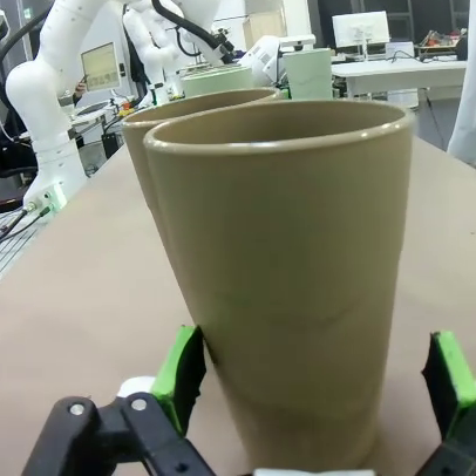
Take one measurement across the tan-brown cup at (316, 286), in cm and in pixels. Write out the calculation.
Actual size ≈ 6.5 cm
Edge pixels: (181, 286), (394, 286)
Size in pixels = 394 − 181 = 213 px
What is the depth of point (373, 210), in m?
0.10
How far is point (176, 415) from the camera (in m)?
0.10
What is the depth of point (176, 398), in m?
0.10
